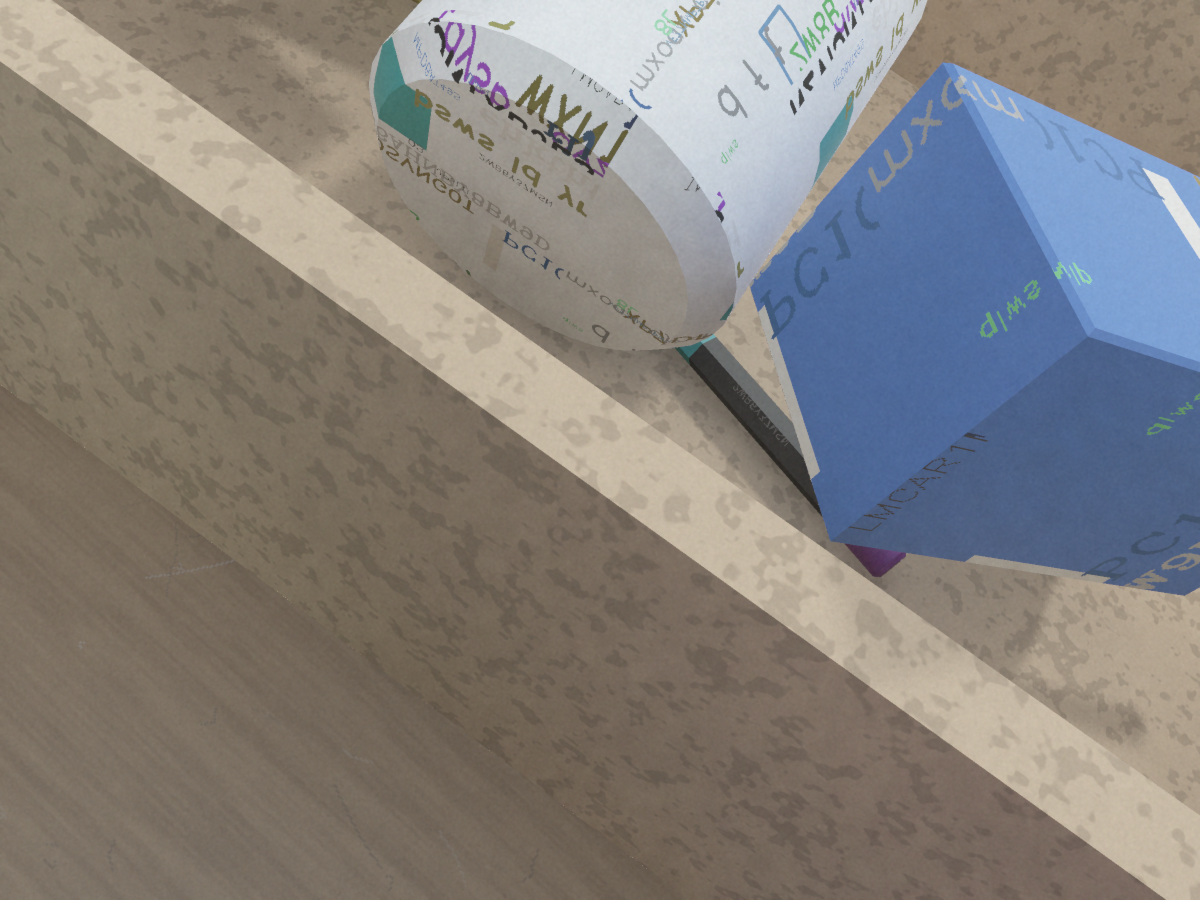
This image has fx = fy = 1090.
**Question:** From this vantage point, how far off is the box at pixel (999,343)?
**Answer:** 131 mm

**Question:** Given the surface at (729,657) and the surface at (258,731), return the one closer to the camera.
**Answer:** the surface at (729,657)

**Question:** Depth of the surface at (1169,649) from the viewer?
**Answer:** 236 mm

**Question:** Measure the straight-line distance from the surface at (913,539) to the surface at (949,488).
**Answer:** 13 mm

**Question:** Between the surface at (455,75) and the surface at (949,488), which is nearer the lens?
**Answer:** the surface at (949,488)

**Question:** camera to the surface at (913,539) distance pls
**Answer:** 155 mm

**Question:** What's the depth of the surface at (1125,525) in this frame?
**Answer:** 162 mm

